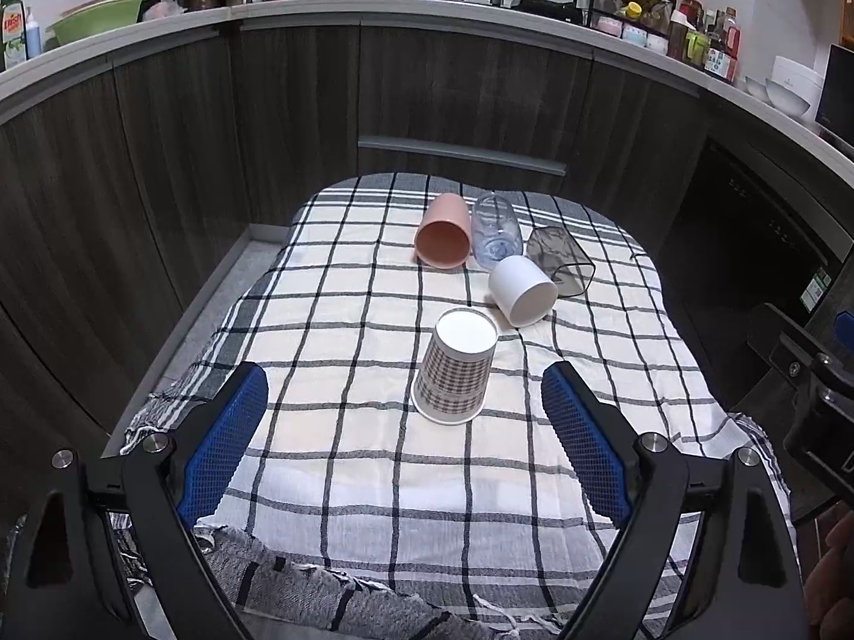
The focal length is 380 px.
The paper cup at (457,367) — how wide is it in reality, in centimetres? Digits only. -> 5.7
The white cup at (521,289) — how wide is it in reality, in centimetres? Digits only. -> 6.5
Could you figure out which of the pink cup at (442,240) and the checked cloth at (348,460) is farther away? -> pink cup
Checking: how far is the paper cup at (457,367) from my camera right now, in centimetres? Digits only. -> 28.4
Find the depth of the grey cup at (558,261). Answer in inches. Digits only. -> 19.0
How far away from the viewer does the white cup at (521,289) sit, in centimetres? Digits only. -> 39.3
